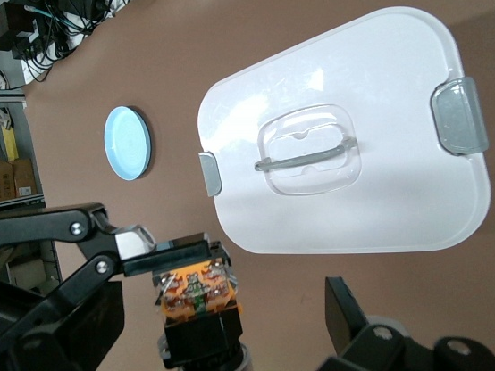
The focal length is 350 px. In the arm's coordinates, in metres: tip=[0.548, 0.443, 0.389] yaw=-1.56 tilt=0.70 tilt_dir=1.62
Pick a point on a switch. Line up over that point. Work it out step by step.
Switch: pixel (197, 287)
Where the gripper would land: (223, 284)
Gap right in the image ≈ -0.008 m
Gap up in the image ≈ -0.001 m
Image right, in the arm's axes = (cos(yaw), sin(yaw)) = (cos(-1.56), sin(-1.56)) = (0.011, -1.000)
Image up, in the arm's axes = (-sin(yaw), cos(yaw)) = (1.000, 0.011)
Move = gap right × image right + gap up × image up = -0.008 × (0.011, -1.000) + (-0.001) × (1.000, 0.011) = (-0.001, 0.008) m
Goal = tip + move = (0.548, 0.443) + (-0.001, 0.008) = (0.547, 0.451) m
Distance to move = √((-0.001)² + 0.008²) = 0.008 m
Lined up before the move (within 0.02 m)? 0.008 < 0.02, so yes
